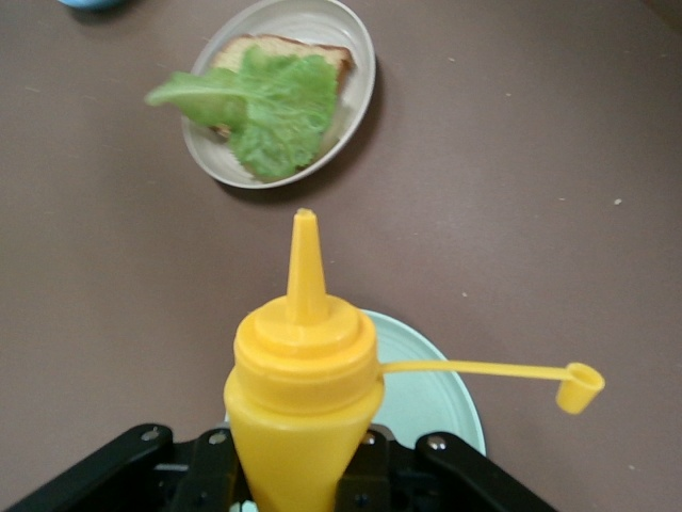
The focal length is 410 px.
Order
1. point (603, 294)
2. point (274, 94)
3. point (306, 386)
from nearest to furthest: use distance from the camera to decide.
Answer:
point (306, 386) → point (603, 294) → point (274, 94)

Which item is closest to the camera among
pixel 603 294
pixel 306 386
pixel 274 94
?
pixel 306 386

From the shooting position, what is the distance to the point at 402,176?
35.0 cm

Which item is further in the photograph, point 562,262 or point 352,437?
point 562,262

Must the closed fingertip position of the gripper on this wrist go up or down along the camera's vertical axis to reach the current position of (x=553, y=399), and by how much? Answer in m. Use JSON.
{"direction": "down", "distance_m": 0.037}

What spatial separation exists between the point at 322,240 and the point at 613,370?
23.5 cm

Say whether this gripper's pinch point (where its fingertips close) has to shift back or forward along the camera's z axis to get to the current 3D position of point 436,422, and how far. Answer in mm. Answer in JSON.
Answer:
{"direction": "forward", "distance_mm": 127}

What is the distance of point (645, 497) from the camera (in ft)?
0.83

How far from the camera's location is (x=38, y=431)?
0.42 meters

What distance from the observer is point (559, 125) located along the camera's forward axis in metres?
0.32

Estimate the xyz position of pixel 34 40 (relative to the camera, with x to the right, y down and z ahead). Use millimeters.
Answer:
(-435, -306, 576)

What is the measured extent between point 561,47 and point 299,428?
362 mm

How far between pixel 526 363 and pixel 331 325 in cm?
23.5

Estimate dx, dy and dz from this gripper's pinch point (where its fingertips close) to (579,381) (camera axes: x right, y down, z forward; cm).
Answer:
(12.3, -0.1, 3.0)

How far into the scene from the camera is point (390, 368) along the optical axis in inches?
7.03

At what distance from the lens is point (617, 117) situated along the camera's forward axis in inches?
11.92

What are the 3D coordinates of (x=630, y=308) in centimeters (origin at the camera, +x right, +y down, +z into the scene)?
(19.3, 3.4, 27.5)

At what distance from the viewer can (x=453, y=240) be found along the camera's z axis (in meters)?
0.32

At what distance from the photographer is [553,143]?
31.4 cm

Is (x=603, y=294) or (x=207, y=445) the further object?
(x=603, y=294)

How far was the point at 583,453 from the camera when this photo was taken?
0.27 meters

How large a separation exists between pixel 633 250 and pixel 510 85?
15.8 centimetres

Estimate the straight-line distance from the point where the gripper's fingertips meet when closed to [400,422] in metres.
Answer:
0.16

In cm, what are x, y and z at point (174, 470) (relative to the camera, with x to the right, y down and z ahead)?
(-4.6, 5.8, 11.1)

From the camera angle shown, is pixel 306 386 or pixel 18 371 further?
pixel 18 371

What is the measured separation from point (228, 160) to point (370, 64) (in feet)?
0.52
